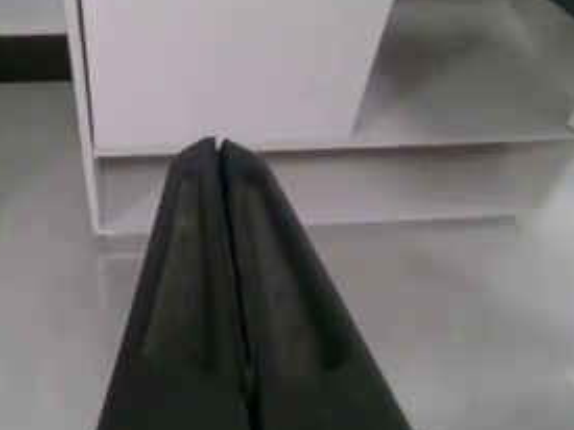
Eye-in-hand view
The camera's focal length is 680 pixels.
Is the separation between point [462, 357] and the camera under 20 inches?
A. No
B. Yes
A
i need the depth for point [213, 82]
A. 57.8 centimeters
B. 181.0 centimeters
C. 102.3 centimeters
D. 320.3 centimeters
A
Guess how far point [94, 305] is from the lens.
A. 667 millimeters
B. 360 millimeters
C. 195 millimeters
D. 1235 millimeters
A
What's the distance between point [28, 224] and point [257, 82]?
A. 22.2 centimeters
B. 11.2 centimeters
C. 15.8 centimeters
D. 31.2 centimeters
D
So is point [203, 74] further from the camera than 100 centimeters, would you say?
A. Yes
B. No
B
